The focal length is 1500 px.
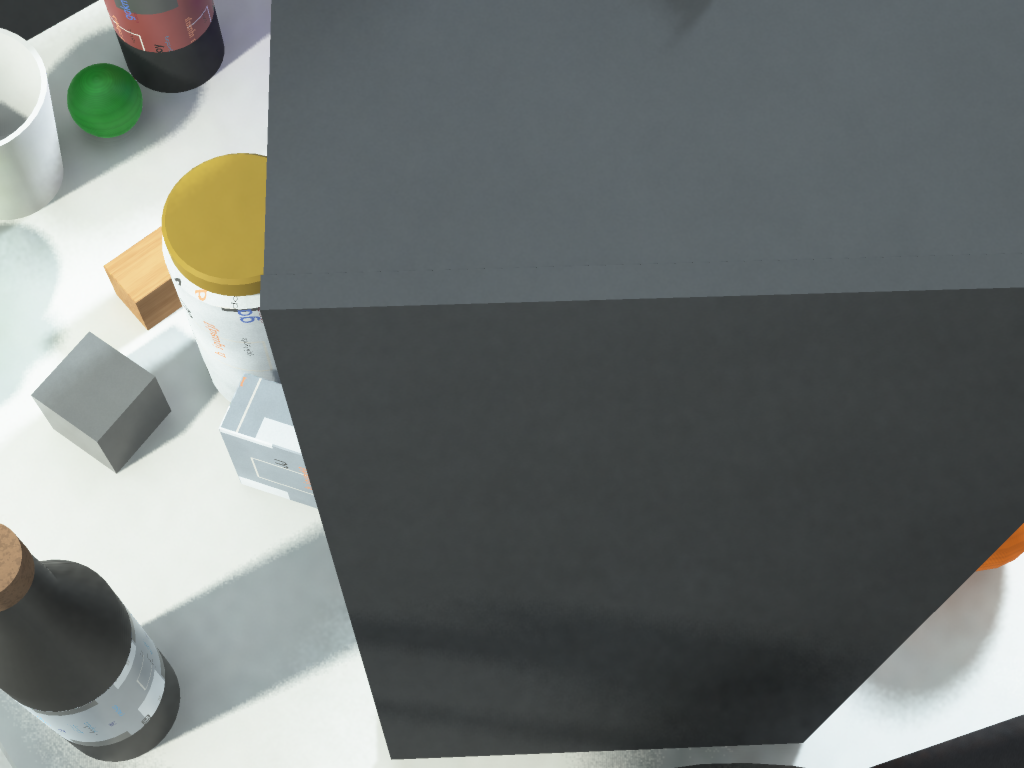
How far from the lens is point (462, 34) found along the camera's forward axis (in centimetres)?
32.9

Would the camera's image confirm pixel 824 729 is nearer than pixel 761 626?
No

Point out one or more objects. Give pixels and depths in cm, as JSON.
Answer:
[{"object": "block", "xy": [144, 280], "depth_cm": 81.1}]

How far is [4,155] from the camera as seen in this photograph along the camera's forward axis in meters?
0.79

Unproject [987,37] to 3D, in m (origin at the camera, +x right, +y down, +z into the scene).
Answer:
(0.105, -0.077, 0.331)

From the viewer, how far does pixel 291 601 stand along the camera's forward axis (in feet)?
2.54

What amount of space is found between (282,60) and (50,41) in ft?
2.13

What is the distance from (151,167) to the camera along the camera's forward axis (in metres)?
0.88

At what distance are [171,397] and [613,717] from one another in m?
0.31

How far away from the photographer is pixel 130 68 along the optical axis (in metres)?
0.90

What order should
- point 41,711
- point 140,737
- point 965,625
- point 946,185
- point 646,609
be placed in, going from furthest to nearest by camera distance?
point 965,625
point 140,737
point 41,711
point 646,609
point 946,185

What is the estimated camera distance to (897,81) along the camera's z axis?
32.6 centimetres

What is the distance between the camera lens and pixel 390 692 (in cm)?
60.9

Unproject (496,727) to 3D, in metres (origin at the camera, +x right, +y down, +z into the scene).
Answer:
(-0.007, 0.156, 0.681)

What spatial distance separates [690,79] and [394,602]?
0.753ft

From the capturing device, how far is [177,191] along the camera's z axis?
2.292 ft

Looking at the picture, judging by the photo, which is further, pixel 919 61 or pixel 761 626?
pixel 761 626

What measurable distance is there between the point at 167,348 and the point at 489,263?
22.00 inches
